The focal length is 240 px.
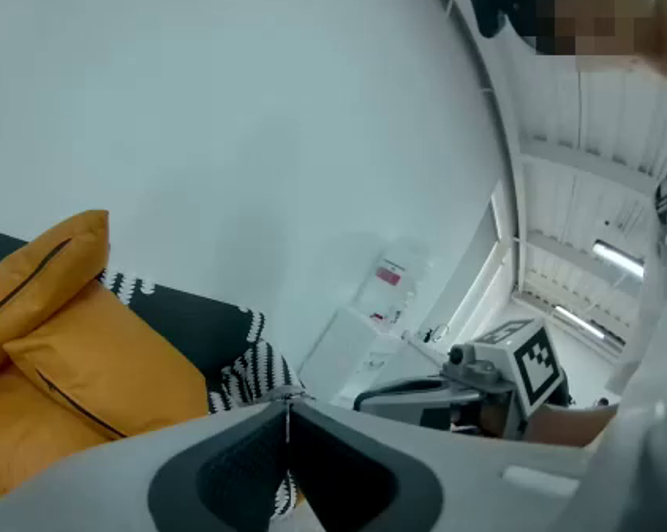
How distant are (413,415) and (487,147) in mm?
2477

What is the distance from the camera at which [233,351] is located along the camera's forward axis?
0.891 meters

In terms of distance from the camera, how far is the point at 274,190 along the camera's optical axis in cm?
88.1

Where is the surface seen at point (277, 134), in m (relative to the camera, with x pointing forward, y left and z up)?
(0.810, 0.191, 0.486)

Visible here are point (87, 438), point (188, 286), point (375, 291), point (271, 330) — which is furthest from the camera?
point (375, 291)

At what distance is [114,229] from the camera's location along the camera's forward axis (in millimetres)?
561

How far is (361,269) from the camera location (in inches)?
53.69

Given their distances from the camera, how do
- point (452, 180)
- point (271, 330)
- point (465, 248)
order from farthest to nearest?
point (465, 248)
point (452, 180)
point (271, 330)

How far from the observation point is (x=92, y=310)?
0.375 metres

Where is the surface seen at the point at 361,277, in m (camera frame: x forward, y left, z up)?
(1.385, -0.160, -0.062)

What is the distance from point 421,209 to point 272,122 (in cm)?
108.5

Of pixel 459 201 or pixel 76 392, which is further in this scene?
pixel 459 201

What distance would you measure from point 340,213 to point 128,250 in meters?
0.886

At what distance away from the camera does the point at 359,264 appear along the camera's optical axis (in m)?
1.338

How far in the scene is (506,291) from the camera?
5.057m

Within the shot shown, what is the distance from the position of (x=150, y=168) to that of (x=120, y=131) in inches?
5.74

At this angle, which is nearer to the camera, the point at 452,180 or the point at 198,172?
the point at 198,172

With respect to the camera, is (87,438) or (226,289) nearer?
(87,438)

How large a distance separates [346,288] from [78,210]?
124.4 centimetres

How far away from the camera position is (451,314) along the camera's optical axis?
132.33 inches

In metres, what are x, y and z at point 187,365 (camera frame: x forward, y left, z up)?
(0.605, 0.441, -0.305)

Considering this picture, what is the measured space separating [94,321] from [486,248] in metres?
4.154

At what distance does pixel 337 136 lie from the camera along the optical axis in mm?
970
